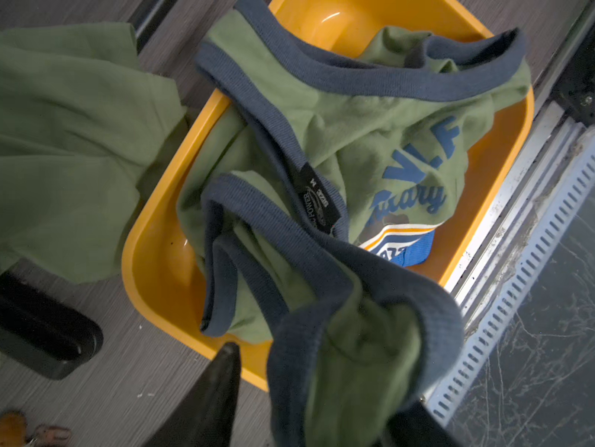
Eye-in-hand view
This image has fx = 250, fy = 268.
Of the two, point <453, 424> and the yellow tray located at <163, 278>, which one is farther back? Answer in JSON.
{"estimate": "point <453, 424>"}

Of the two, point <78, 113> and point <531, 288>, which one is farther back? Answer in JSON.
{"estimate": "point <531, 288>"}

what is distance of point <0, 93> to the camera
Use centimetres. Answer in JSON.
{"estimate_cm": 17.5}

